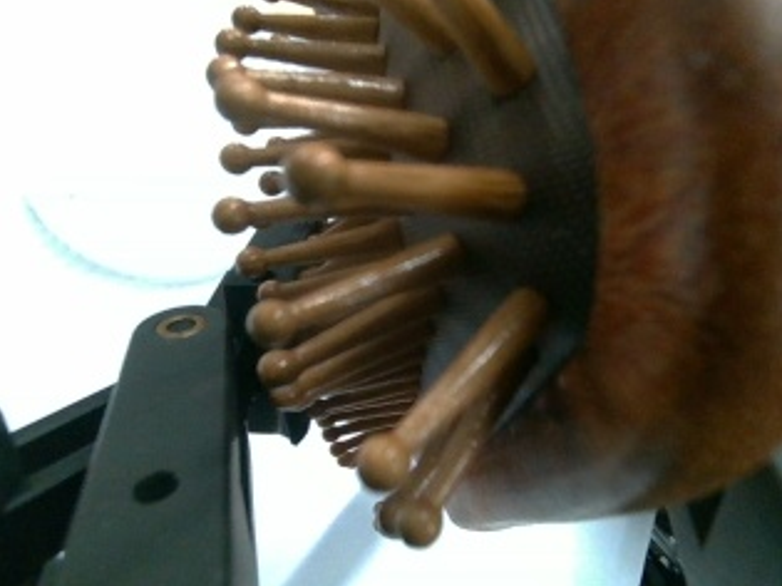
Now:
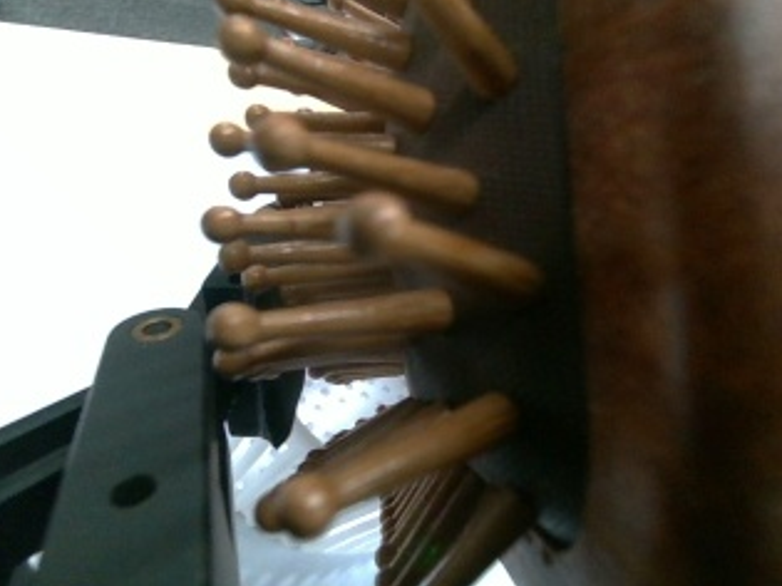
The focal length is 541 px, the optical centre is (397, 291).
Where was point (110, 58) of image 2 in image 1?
out of view
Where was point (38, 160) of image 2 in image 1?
out of view
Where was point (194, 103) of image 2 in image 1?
out of view
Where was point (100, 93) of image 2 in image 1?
out of view
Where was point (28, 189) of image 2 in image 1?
out of view
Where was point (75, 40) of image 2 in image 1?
out of view
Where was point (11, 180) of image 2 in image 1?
out of view
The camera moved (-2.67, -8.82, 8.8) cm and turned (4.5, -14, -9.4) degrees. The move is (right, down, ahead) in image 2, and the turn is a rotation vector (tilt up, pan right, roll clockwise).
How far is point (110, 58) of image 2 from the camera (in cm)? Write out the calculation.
Same point in image 1: out of view, so can't triangulate
Depth ~ 27.2 cm
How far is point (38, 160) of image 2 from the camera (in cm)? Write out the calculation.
Same point in image 1: out of view, so can't triangulate
Depth ~ 22.1 cm
